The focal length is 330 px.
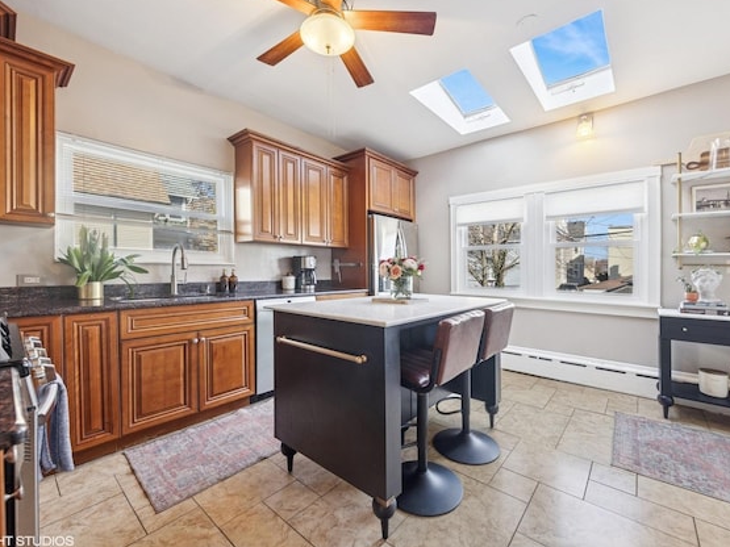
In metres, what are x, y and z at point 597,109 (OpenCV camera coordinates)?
(2.31, -1.62, 3.09)

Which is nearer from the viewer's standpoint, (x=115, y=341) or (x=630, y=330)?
(x=115, y=341)

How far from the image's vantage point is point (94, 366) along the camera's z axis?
82.8 inches

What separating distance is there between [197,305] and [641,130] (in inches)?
163

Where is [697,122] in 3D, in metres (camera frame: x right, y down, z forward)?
(2.86, -1.29, 2.63)

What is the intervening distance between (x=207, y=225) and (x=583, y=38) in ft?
11.7

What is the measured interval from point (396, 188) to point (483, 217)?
3.88ft

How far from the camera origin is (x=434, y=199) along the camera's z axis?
14.5 feet

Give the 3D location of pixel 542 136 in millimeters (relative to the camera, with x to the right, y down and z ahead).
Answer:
(1950, -1503, 3462)

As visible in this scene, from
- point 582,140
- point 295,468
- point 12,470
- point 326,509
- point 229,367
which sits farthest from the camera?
point 582,140

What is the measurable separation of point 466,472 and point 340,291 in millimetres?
2176

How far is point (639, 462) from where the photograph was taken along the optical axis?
1.90 meters

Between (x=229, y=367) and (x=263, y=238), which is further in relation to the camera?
(x=263, y=238)

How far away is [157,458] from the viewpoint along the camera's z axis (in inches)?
84.6

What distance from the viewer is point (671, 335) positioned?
2406 millimetres

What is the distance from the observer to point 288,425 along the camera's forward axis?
1933mm

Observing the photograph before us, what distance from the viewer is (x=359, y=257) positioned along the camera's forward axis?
404 cm

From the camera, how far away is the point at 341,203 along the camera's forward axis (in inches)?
161

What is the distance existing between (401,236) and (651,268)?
2.63 metres

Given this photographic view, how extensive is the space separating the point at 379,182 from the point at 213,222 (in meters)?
1.93

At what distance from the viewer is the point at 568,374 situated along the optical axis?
3.26 m

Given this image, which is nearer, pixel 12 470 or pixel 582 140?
pixel 12 470

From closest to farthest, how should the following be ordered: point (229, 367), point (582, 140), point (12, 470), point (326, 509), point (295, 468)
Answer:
point (12, 470) → point (326, 509) → point (295, 468) → point (229, 367) → point (582, 140)
